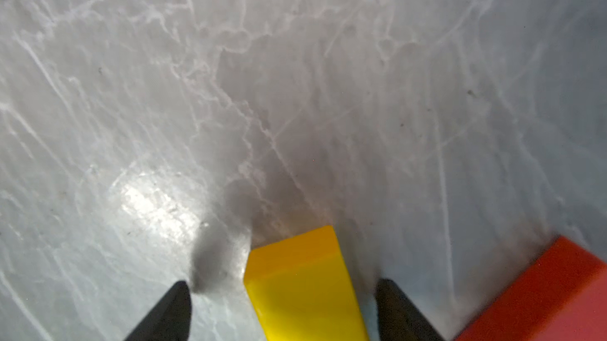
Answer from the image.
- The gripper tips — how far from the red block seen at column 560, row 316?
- My estimate: 81 mm.
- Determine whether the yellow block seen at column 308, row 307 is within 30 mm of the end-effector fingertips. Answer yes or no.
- Yes.
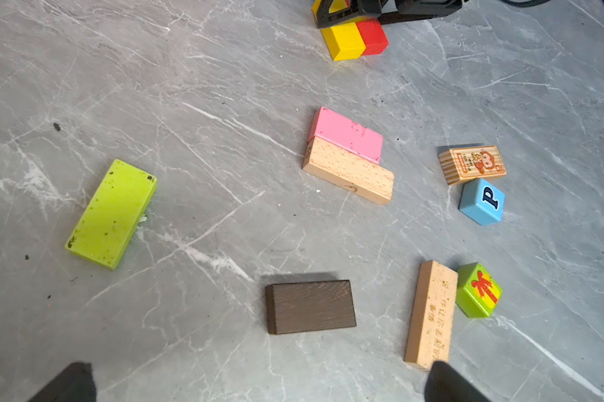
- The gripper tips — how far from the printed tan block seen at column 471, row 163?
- My estimate: 308 mm.
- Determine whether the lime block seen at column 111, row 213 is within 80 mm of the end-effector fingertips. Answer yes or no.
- No.
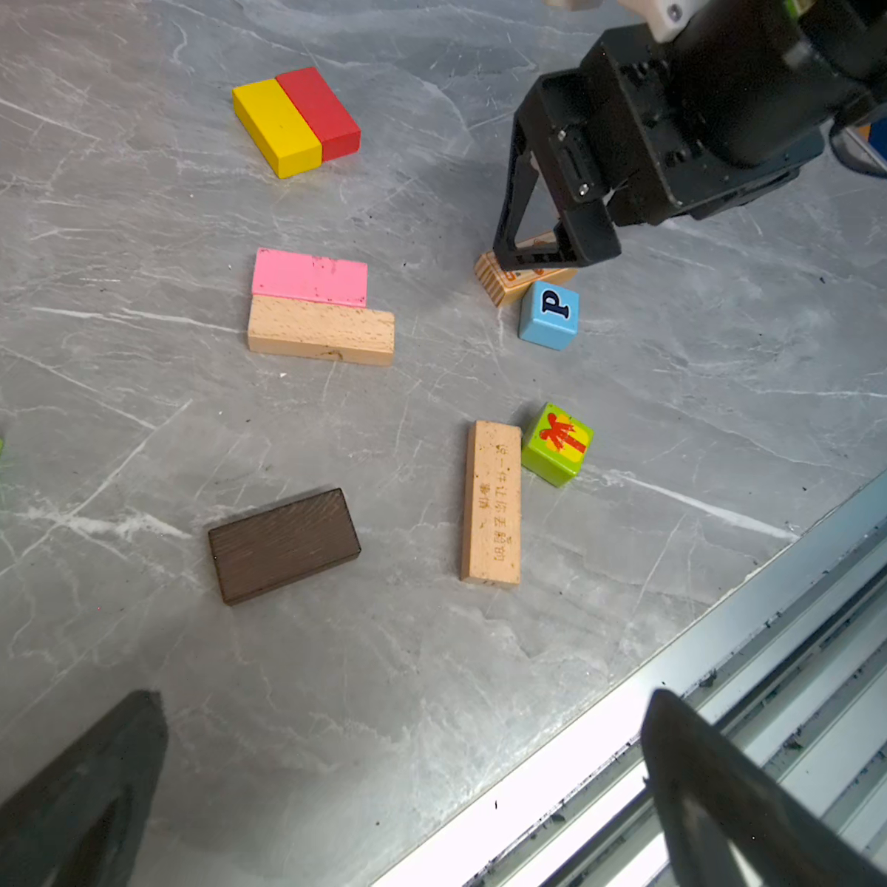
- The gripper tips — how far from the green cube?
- My estimate: 184 mm.
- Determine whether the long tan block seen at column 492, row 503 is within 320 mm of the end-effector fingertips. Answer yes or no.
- Yes.
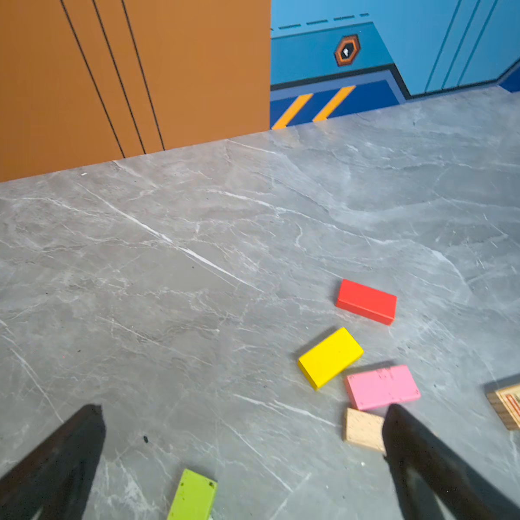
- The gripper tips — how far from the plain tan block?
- My estimate: 215 mm.
